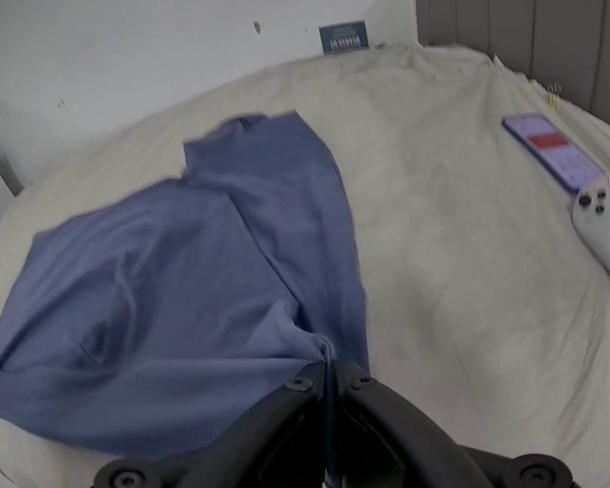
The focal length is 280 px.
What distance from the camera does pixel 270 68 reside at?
0.907 metres

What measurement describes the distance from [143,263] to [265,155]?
200 millimetres

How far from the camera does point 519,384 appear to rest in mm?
133

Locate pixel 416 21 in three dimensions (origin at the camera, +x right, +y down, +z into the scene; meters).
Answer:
(0.408, -0.870, 0.822)

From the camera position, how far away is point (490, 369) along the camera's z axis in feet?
0.484

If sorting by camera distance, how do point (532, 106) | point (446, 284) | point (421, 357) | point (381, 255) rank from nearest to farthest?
point (421, 357) < point (446, 284) < point (381, 255) < point (532, 106)

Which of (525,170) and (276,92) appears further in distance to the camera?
(276,92)

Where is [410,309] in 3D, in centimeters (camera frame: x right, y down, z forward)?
(7.7, 4.8, 19.4)

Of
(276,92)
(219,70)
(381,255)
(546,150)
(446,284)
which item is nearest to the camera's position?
(446,284)

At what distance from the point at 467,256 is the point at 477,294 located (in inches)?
1.42

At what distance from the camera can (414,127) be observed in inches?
13.58

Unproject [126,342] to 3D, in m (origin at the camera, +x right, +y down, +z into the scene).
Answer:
(-0.168, 0.091, 0.223)

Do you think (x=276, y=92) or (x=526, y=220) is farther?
(x=276, y=92)

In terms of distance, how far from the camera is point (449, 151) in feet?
0.970

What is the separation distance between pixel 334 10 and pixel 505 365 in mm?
1154

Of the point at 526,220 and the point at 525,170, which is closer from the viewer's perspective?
the point at 526,220

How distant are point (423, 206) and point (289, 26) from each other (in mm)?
989

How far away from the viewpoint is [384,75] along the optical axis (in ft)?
1.725

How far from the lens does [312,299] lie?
0.696 ft

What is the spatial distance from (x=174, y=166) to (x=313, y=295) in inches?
15.18

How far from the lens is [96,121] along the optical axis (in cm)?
100.2

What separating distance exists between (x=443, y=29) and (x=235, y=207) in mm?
799

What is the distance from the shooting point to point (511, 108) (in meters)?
0.324
